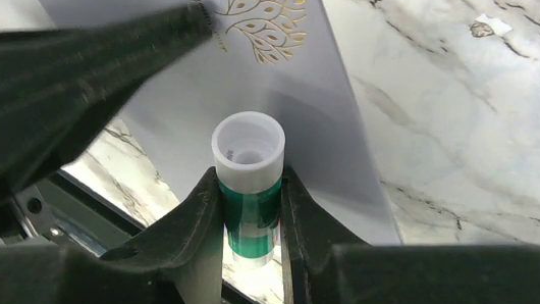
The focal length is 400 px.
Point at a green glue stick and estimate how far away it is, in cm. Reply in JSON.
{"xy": [250, 139], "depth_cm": 11.1}
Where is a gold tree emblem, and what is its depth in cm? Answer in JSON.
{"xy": [265, 8], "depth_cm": 10.9}
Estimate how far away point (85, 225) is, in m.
0.31
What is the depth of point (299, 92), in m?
0.12
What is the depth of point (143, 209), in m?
0.24
